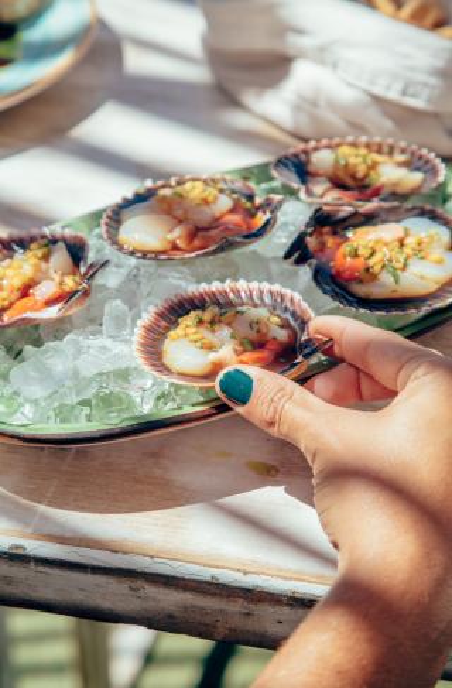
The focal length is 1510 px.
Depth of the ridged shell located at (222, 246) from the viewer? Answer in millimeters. 692 millimeters
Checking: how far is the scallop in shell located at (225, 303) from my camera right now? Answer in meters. 0.672 meters
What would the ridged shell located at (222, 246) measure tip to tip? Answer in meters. 0.084 meters
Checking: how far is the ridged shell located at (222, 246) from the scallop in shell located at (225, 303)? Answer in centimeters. 3.3 centimeters
